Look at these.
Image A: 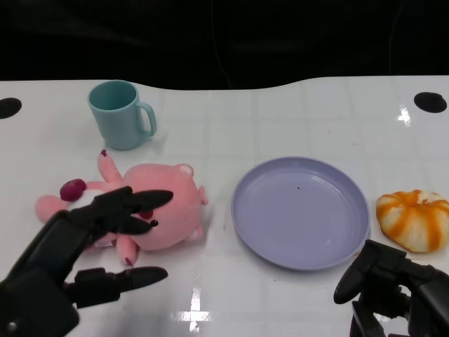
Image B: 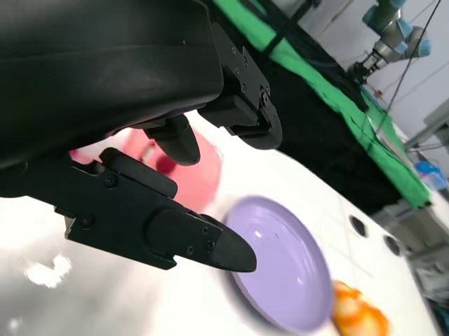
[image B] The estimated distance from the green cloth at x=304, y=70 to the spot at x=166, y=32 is 93.9 centimetres.
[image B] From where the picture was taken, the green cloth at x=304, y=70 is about 92.6 centimetres away.
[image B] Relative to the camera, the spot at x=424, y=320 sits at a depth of 58.3 centimetres.
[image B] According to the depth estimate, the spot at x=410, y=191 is 96.0 centimetres from the camera.
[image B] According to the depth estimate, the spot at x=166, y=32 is 7.4 centimetres from the camera.
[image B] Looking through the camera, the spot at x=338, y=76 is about 119.1 centimetres away.
